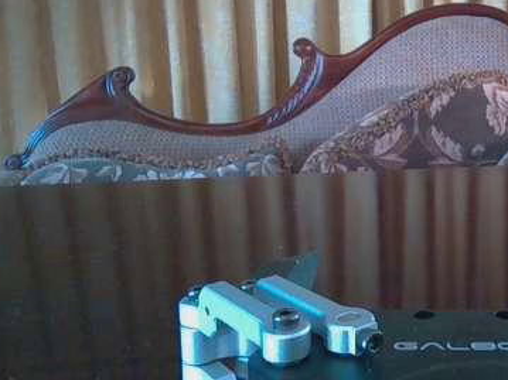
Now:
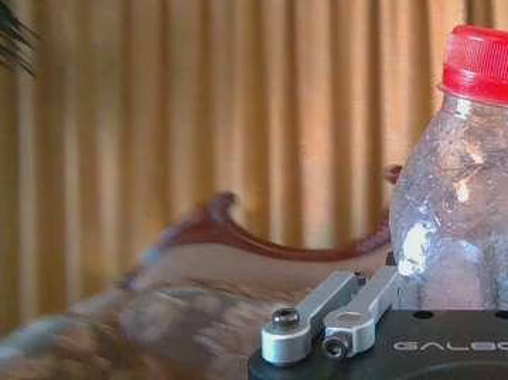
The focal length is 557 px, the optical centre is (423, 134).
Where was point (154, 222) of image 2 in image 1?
[39, 105]
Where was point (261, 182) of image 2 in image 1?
[158, 68]
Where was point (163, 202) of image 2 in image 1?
[48, 90]
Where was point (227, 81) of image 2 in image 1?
out of view
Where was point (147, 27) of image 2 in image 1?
out of view
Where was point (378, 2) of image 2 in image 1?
out of view
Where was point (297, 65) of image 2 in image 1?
out of view
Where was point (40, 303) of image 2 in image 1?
out of view
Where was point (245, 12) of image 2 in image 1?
out of view
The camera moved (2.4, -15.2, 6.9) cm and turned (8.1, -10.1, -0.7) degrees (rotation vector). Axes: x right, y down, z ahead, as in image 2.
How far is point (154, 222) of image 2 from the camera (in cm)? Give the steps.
Same point in image 1: (39, 105)
Lens distortion: too large to triangulate
Depth ~ 234.1 cm
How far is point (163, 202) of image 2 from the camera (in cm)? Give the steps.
Same point in image 1: (48, 90)
Lens distortion: too large to triangulate
Depth ~ 234.1 cm
